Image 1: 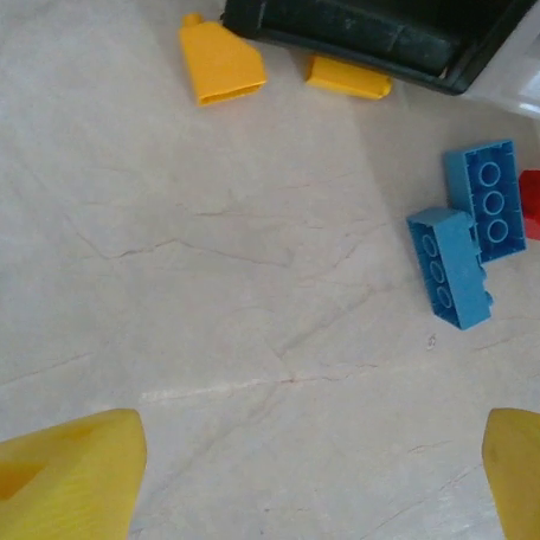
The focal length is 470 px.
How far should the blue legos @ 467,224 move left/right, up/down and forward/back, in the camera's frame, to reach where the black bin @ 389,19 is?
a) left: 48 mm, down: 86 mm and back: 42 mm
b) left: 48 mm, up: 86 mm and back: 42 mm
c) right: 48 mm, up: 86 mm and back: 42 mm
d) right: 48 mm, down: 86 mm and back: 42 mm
b)
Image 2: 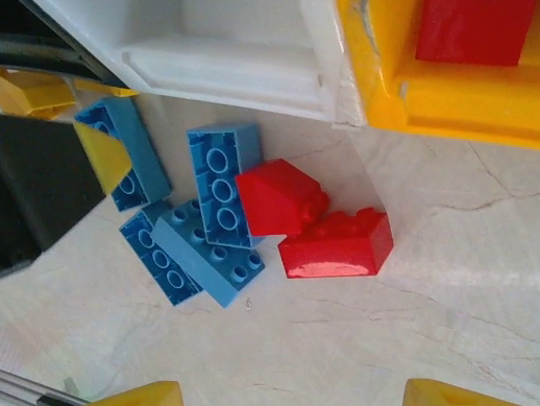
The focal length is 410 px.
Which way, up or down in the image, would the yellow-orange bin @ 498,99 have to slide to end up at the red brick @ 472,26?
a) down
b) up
b)
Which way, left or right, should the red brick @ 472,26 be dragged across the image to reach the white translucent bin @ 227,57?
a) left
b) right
a)
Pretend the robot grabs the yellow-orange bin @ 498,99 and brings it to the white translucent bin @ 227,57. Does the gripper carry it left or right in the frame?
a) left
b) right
a)
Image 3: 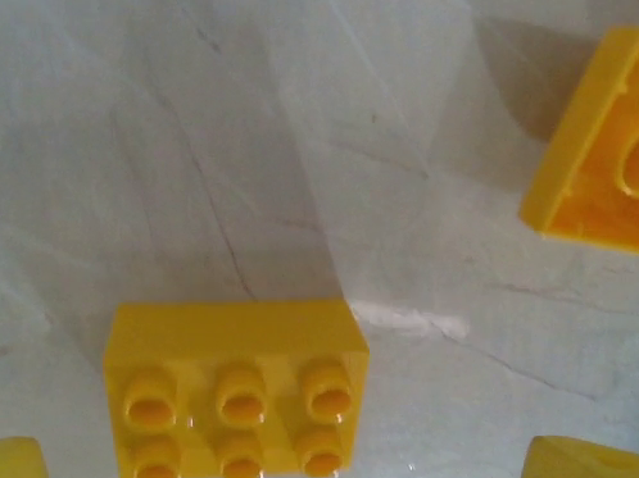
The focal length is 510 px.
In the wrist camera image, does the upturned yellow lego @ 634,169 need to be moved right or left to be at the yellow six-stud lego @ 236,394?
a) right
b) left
b)
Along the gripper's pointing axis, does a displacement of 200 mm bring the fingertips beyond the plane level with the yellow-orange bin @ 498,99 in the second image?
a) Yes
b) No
a)
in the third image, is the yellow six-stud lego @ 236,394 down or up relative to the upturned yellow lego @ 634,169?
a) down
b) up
a)
